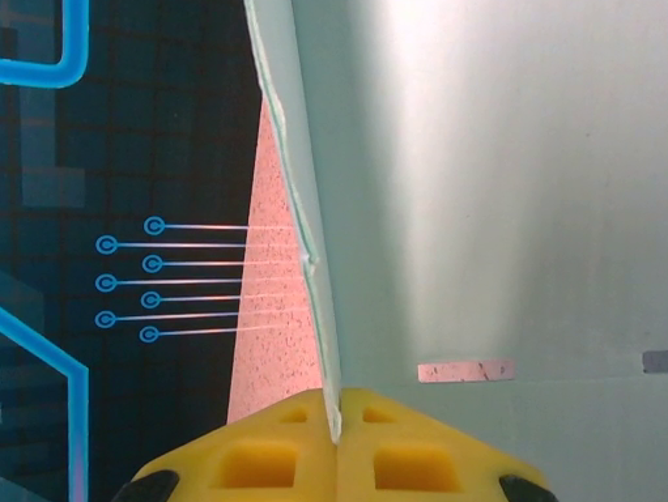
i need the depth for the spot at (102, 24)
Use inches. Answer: 14.9 in
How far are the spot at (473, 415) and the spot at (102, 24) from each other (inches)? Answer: 15.6 in
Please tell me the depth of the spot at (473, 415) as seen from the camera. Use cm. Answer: 11.3 cm
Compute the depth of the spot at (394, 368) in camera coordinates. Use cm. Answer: 11.1 cm
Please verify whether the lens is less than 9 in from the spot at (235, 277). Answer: Nope
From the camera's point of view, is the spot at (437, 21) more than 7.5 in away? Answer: Nope
